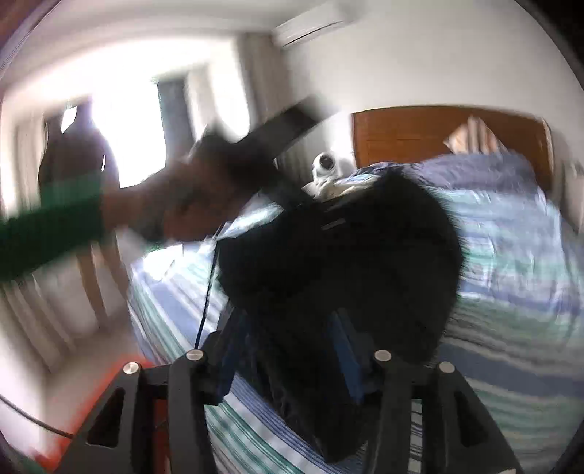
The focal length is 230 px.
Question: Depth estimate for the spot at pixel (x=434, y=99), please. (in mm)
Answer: 1195 millimeters

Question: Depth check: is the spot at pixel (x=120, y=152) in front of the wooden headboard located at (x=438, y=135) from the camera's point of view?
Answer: no

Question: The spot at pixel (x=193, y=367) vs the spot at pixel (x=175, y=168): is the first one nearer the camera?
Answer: yes

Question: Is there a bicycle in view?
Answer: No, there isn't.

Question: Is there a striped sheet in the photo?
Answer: Yes, a sheet with pale stripes is visible.

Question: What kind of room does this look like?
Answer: It looks like a bedroom.

